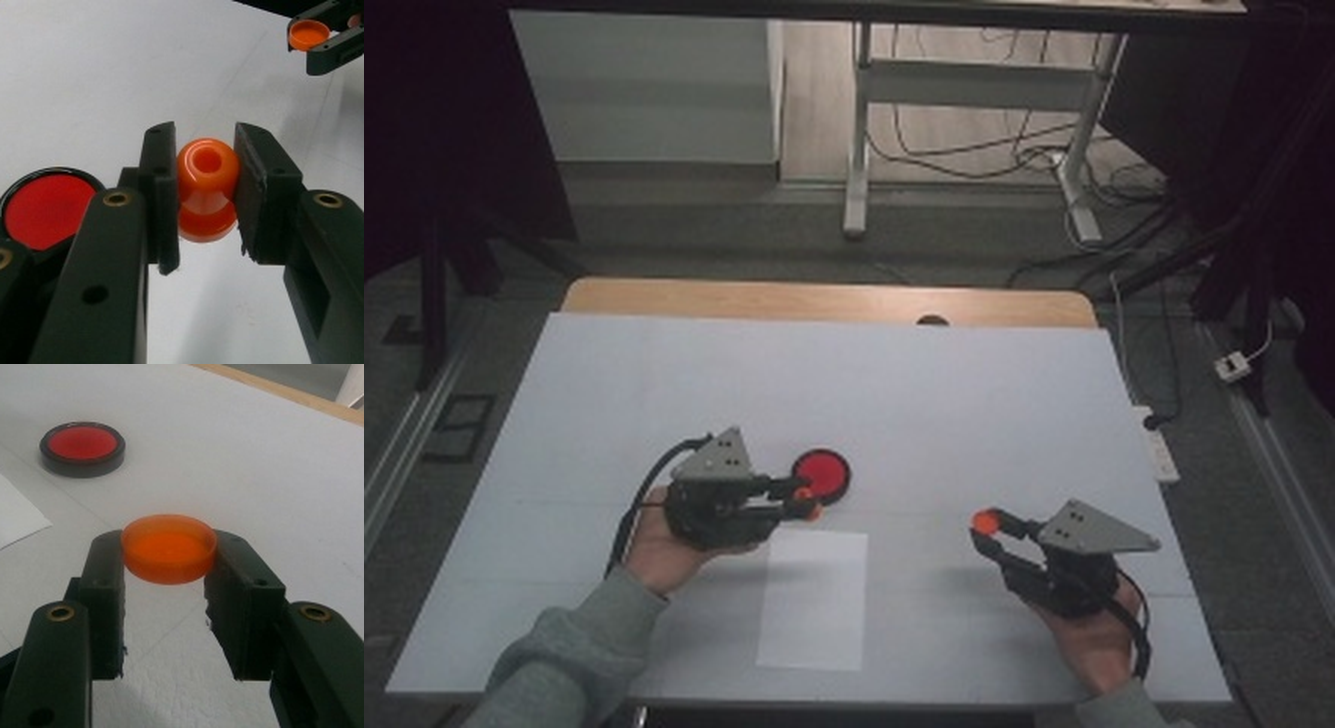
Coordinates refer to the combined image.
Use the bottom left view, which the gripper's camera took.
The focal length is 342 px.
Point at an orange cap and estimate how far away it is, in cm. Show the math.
Location: (168, 546)
Edges: (123, 549), (217, 549)
Size in pixels = 217 - 123 = 94 px
Actual size ≈ 2.3 cm
Depth = focal length × actual size / size in pixels = 342 × 2.3 / 94 = 8.4 cm
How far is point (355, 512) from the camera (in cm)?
24.8
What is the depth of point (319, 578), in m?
0.202
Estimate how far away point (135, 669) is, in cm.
15.8
